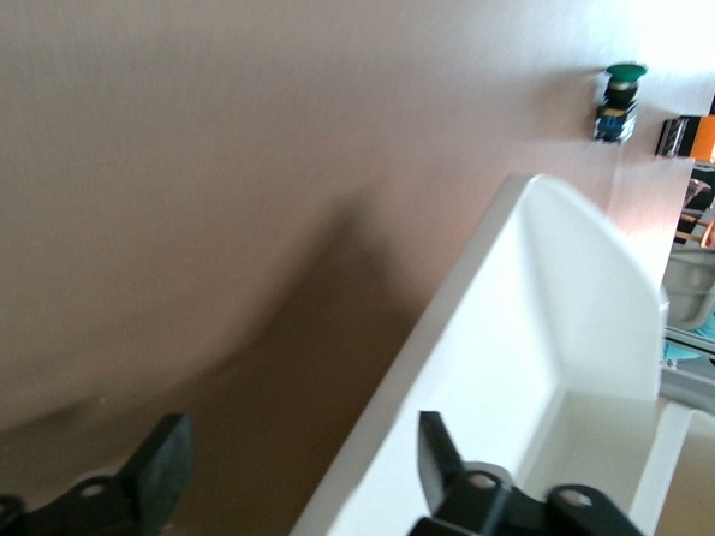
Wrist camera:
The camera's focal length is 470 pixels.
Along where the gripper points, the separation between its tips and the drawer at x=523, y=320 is 0.10 m.
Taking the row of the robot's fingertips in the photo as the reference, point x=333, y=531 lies below it.
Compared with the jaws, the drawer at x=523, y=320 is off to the right.
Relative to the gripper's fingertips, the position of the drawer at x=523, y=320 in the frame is higher.
